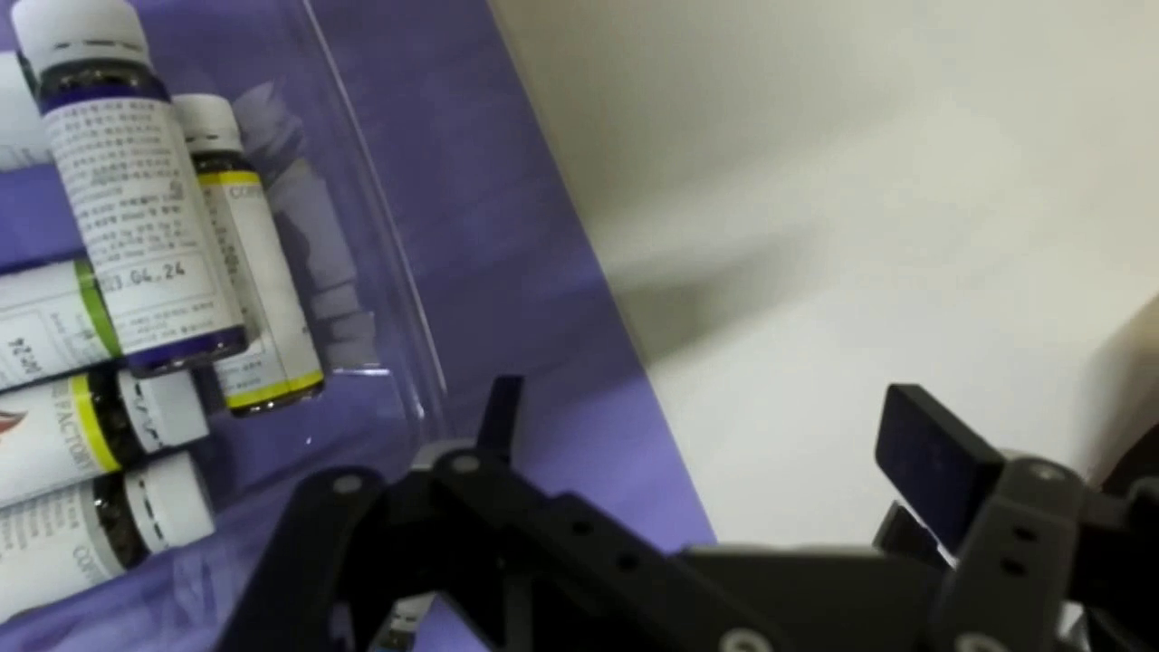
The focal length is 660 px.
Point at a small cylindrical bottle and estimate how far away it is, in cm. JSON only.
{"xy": [86, 531], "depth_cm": 14.3}
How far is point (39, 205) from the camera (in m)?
0.156
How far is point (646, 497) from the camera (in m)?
0.246
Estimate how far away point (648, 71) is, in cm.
24.9
